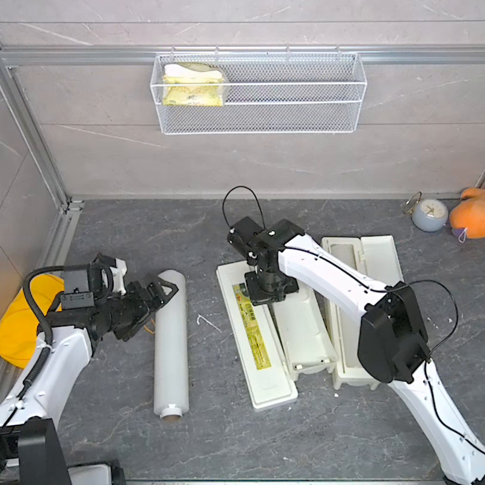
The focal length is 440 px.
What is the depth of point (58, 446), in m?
0.44
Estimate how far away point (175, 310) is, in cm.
95.2
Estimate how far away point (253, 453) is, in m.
0.81
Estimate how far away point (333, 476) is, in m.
0.79
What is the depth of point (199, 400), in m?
0.88
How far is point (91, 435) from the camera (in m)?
0.84
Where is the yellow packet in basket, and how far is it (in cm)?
(184, 84), 88.5 cm
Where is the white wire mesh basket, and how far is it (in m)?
(217, 92), 0.884 m
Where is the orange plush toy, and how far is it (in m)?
(479, 211), 1.093 m
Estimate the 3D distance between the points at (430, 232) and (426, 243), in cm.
3.6
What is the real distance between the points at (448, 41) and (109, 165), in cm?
86.8
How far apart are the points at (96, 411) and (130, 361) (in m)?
0.11
